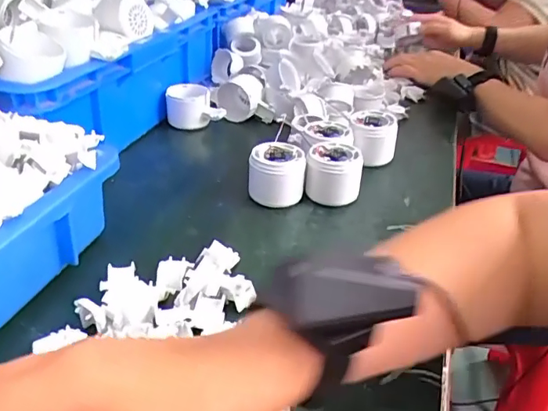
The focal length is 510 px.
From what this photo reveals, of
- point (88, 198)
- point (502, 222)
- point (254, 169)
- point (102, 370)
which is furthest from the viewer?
point (254, 169)

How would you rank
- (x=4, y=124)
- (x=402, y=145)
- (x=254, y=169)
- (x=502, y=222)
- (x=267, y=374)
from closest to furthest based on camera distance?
(x=267, y=374), (x=502, y=222), (x=4, y=124), (x=254, y=169), (x=402, y=145)

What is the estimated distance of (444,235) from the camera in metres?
0.311

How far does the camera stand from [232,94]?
717 millimetres

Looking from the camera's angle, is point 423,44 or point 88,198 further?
point 423,44

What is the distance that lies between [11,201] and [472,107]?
0.675 m

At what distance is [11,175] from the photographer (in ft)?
1.214

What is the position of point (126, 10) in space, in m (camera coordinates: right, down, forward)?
(-0.172, -0.227, 0.590)

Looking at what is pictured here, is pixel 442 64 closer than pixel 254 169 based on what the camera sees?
No

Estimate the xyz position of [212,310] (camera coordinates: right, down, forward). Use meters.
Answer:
(-0.047, 0.079, 0.383)

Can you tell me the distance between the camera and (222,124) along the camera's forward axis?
71.1 cm

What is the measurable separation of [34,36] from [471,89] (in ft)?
2.026

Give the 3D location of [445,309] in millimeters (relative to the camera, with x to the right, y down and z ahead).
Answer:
(89, 54, 263)

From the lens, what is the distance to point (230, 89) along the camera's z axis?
2.330ft

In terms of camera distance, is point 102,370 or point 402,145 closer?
point 102,370

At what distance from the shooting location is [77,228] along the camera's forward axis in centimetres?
41.5

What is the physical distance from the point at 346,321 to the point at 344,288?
0.015 meters

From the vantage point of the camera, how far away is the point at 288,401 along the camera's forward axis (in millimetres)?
230

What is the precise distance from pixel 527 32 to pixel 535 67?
11.9 centimetres

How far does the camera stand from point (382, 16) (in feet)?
4.254

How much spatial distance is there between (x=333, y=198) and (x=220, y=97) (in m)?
0.288

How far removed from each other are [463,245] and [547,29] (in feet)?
3.298

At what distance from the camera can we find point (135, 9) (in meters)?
0.598
